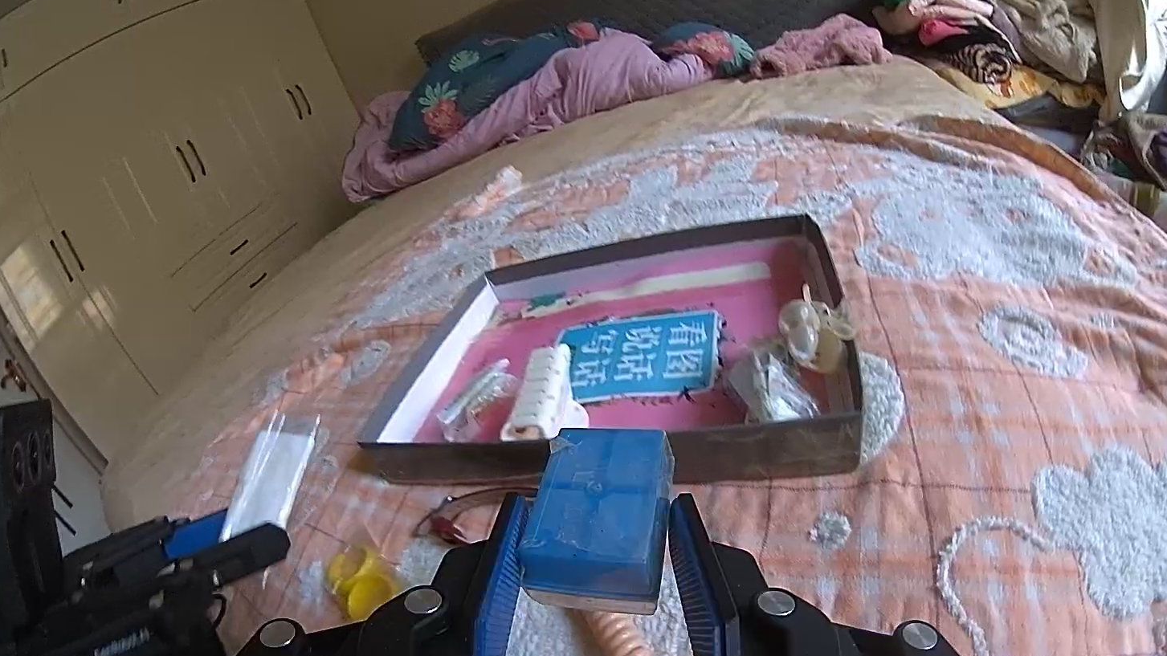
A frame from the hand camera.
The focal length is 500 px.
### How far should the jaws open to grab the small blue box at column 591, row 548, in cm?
It measures about 3.1 cm.

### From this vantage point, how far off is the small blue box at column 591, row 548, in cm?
Around 10.3 cm.

